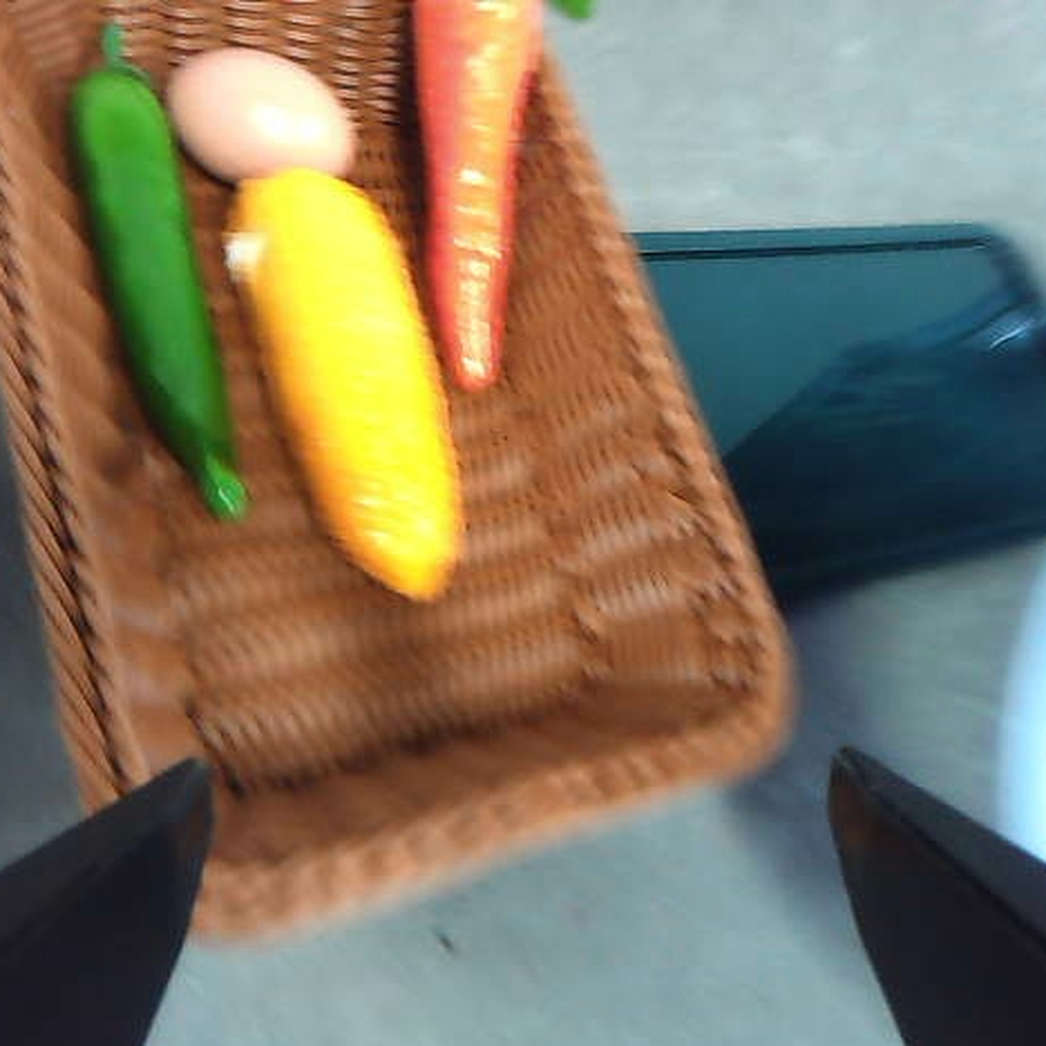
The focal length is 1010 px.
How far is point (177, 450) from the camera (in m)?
0.292
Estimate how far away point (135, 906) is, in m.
0.103
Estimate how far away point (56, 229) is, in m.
0.295
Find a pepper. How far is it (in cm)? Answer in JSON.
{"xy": [148, 269], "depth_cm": 30.5}
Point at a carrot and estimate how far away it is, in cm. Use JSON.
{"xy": [470, 182], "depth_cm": 34.7}
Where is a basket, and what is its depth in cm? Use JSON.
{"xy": [689, 673], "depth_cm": 31.9}
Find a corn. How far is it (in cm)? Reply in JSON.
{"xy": [349, 381], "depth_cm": 29.7}
